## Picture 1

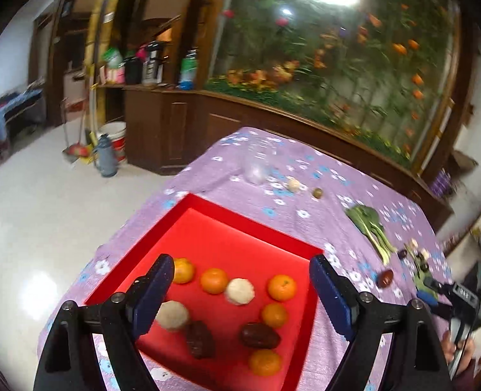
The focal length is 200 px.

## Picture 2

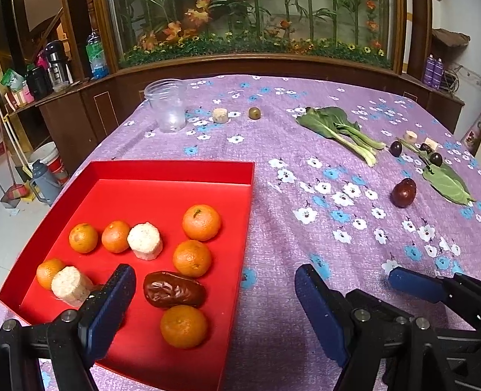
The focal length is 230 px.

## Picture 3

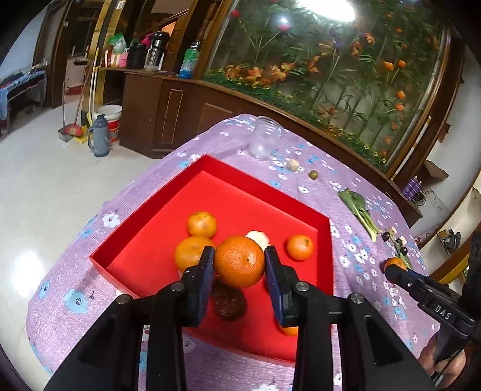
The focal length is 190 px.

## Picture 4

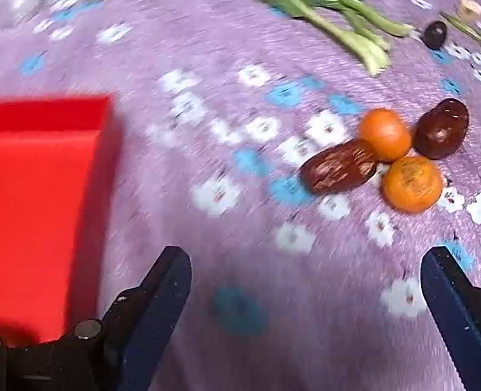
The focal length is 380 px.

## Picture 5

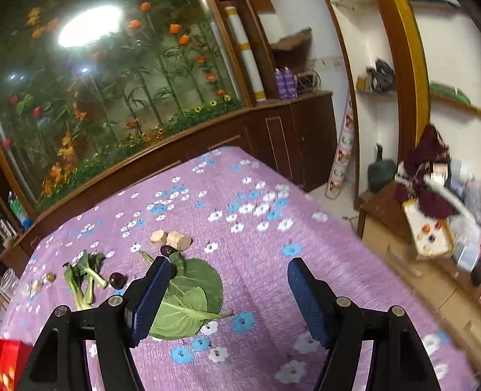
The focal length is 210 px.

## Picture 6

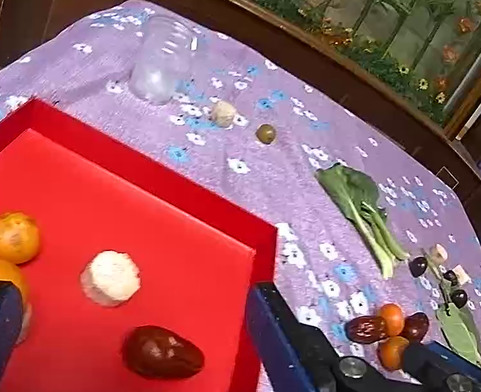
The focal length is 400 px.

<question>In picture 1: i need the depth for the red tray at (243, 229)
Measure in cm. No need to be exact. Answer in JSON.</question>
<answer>{"estimate_cm": 31}</answer>
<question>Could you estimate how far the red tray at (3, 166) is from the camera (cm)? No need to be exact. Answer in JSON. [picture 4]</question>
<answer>{"estimate_cm": 21}</answer>
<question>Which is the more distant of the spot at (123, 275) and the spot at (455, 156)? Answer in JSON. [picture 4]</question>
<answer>{"estimate": "spot at (455, 156)"}</answer>
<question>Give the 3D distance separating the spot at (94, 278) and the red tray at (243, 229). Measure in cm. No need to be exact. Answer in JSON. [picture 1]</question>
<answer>{"estimate_cm": 23}</answer>
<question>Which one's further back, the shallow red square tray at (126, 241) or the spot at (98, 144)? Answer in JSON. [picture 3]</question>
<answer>{"estimate": "spot at (98, 144)"}</answer>
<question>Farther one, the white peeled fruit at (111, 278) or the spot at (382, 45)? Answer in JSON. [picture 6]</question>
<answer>{"estimate": "spot at (382, 45)"}</answer>
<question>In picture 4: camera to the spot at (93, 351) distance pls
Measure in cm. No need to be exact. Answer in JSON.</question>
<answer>{"estimate_cm": 7}</answer>
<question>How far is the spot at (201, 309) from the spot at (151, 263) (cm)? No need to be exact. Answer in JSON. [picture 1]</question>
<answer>{"estimate_cm": 9}</answer>
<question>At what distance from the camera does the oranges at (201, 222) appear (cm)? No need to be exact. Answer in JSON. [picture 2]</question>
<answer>{"estimate_cm": 21}</answer>
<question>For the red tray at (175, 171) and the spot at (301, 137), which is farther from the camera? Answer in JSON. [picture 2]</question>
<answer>{"estimate": "spot at (301, 137)"}</answer>
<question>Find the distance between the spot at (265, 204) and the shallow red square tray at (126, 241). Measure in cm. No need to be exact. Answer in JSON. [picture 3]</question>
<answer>{"estimate_cm": 21}</answer>
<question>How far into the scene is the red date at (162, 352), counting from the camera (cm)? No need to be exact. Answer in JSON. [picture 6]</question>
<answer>{"estimate_cm": 20}</answer>
